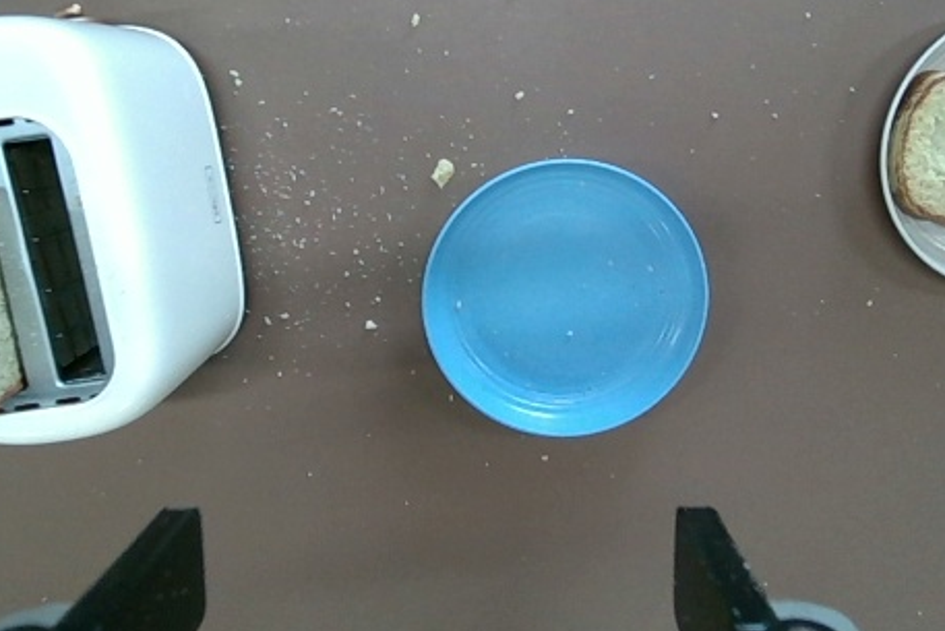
Input: As the wrist camera sees it, which direction, left or right, takes the gripper away from contact with the toaster?
Options: left | right
Output: right
Input: Which edge of the toaster, left or right as the camera sees it, should a person grab to hold it at the end farthest from the gripper?
Options: left | right
Output: left
